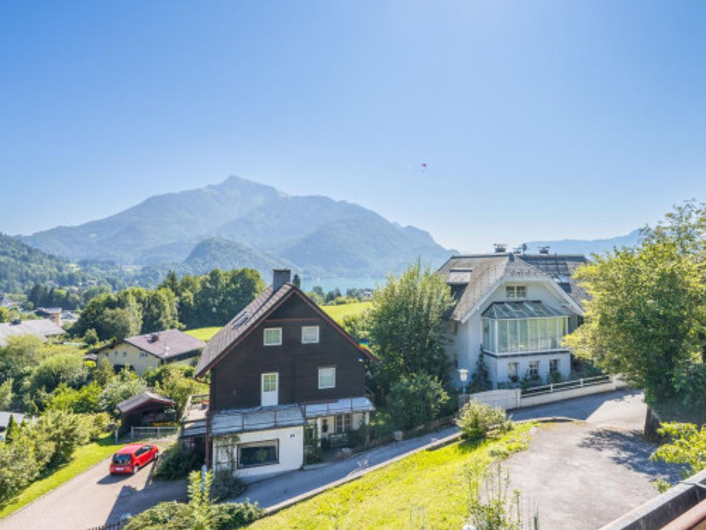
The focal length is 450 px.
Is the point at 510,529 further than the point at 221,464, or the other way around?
the point at 221,464

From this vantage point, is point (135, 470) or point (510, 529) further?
point (135, 470)

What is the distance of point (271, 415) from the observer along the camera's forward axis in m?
23.3

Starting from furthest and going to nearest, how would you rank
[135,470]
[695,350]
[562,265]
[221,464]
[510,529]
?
[562,265], [135,470], [221,464], [695,350], [510,529]

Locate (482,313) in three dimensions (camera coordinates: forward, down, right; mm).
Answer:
(28308, 3020, 8325)

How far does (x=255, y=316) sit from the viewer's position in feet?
82.6

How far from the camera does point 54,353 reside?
55.6 m

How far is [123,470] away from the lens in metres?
26.4

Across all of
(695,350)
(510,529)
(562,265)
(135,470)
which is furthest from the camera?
(562,265)

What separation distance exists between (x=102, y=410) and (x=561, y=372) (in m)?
36.5

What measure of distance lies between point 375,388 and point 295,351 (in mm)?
7282

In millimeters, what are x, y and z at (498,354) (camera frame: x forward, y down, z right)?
(27145, 5359, 8903)

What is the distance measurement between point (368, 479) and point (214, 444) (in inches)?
310

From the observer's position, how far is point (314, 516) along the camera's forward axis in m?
15.2

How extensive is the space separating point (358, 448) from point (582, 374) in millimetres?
15649

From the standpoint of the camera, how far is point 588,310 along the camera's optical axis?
63.6 feet

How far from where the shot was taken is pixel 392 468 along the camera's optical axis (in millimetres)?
17815

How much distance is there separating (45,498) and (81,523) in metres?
5.55

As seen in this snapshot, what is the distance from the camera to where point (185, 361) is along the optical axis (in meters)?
55.2

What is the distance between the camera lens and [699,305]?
53.2 feet

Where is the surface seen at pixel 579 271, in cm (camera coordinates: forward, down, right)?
(1972, 26, 1031)

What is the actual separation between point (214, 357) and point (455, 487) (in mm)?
14553
